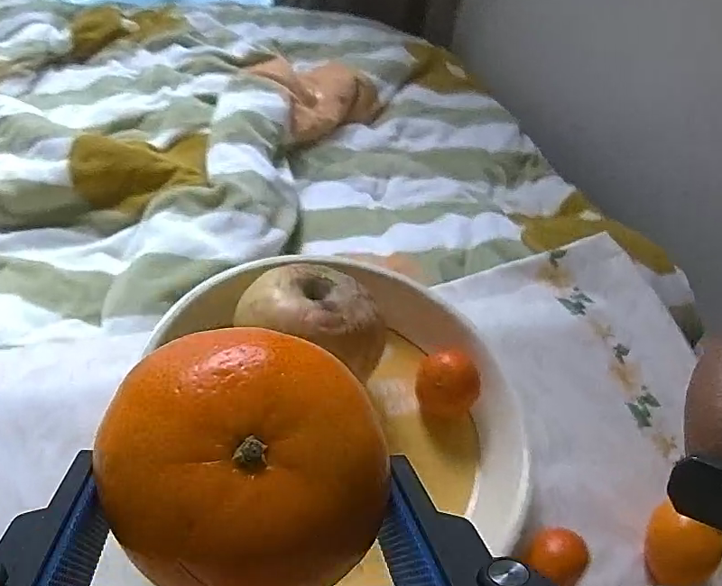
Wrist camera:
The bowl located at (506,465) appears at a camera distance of 0.27 metres.
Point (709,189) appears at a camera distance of 0.80 metres.
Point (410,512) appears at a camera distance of 0.10 metres.
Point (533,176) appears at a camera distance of 0.88 metres.
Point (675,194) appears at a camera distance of 0.87 metres.
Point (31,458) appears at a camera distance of 0.22 metres.
